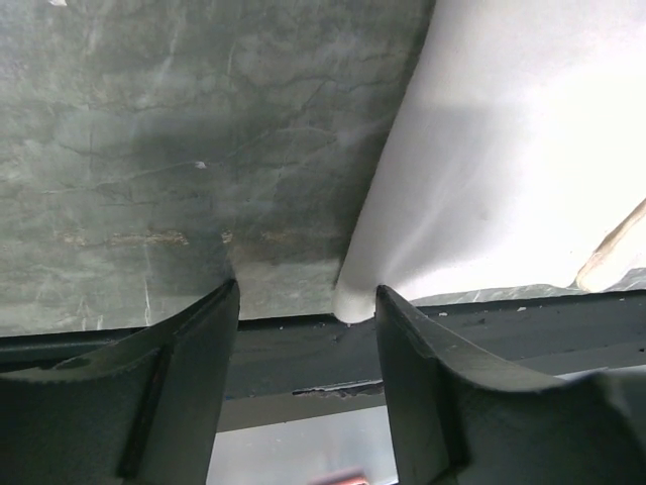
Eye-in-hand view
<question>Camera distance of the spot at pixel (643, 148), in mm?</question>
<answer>136 millimeters</answer>
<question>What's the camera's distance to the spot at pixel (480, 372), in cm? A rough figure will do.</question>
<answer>7 centimeters</answer>
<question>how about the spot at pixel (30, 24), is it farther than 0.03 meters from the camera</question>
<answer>yep</answer>
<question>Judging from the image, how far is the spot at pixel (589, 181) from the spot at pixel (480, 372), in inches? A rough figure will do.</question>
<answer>4 inches</answer>
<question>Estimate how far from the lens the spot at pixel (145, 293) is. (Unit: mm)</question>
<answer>141 millimeters</answer>
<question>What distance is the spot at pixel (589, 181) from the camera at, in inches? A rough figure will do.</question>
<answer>6 inches</answer>
